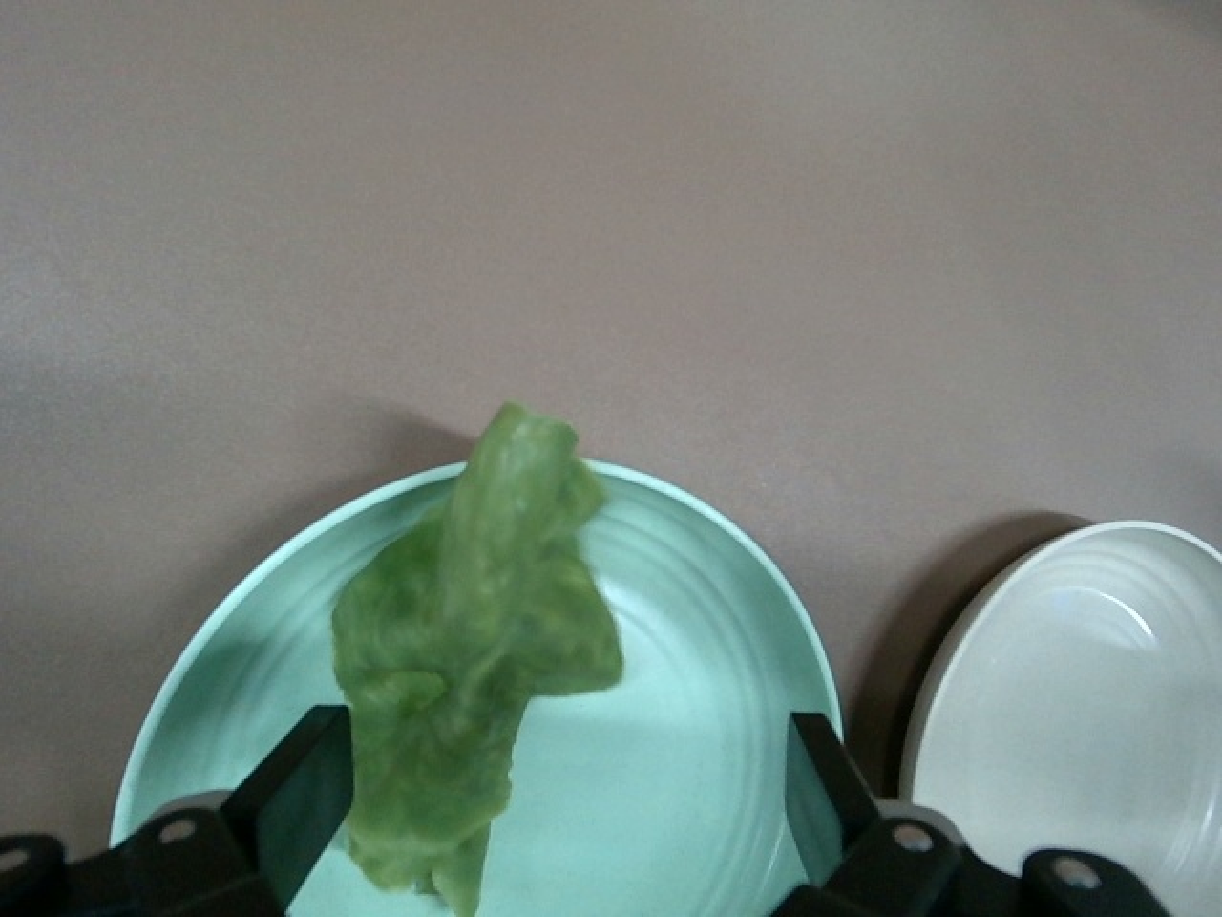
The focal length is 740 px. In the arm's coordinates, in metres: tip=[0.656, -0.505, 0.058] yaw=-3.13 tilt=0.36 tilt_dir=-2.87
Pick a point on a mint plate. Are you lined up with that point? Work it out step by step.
Mint plate: at (707, 763)
Where the gripper would land: (543, 712)
Gap right in the image ~ 0.060 m
Gap up in the image ~ -0.033 m
Image right, in the arm's axes = (cos(yaw), sin(yaw)) = (cos(-3.13), sin(-3.13)) = (-1.000, -0.012)
Image up, in the arm's axes = (-sin(yaw), cos(yaw)) = (0.012, -1.000)
Move = gap right * image right + gap up * image up = 0.060 * (-1.000, -0.012) + (-0.033) * (0.012, -1.000) = (-0.060, 0.032) m
Target = tip + move = (0.656, -0.505) + (-0.060, 0.032) = (0.596, -0.473) m
Distance to move = sqrt((-0.060)**2 + 0.032**2) = 0.068 m
Lined up (within 0.02 m)? 0.068 >= 0.02, so no
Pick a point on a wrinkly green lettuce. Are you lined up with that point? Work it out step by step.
Wrinkly green lettuce: at (468, 660)
Where the gripper would land: (543, 712)
Gap right in the image ~ -0.020 m
Gap up in the image ~ 0.017 m
Image right, in the arm's axes = (cos(yaw), sin(yaw)) = (cos(-3.13), sin(-3.13)) = (-1.000, -0.012)
Image up, in the arm's axes = (-sin(yaw), cos(yaw)) = (0.012, -1.000)
Move = gap right * image right + gap up * image up = -0.020 * (-1.000, -0.012) + 0.017 * (0.012, -1.000) = (0.020, -0.017) m
Target = tip + move = (0.656, -0.505) + (0.020, -0.017) = (0.676, -0.522) m
Distance to move = sqrt(0.020**2 + (-0.017)**2) = 0.026 m
Lined up (within 0.02 m)? 0.026 >= 0.02, so no
